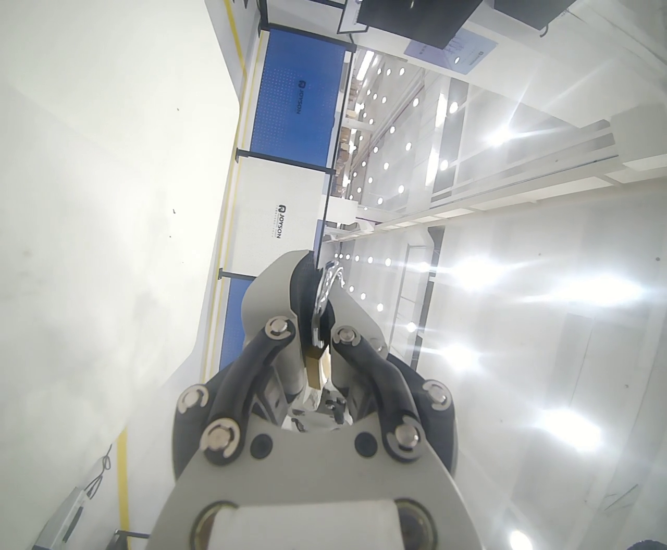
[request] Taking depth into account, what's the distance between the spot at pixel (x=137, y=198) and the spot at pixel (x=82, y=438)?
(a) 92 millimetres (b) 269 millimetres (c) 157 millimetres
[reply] b
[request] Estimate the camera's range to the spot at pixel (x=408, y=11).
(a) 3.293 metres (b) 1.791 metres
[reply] b
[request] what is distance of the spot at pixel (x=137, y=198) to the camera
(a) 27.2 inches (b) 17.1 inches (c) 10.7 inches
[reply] c
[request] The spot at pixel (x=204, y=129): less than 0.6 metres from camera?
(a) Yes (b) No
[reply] a
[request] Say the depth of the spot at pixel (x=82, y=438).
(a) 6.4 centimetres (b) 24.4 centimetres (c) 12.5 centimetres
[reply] b
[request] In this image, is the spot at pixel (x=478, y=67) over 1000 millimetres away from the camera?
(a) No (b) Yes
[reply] b
